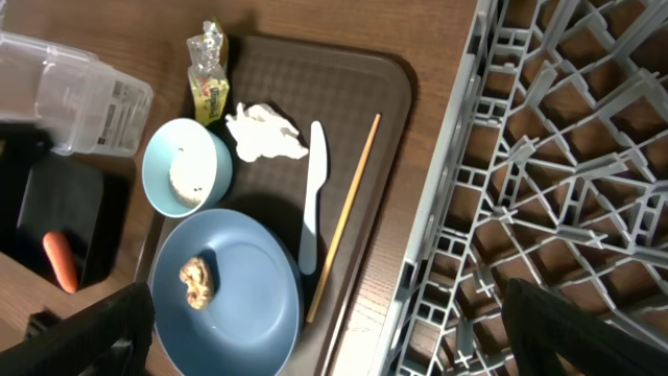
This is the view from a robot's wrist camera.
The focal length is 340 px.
[request] If the light blue cup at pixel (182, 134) were removed, would the number of items to the left of the gripper, from the camera's view, go down?
[reply] Yes
[request] As the wrist camera sees it, which direction, left or right, takes the gripper away from contact with the light blue cup?
[reply] Right
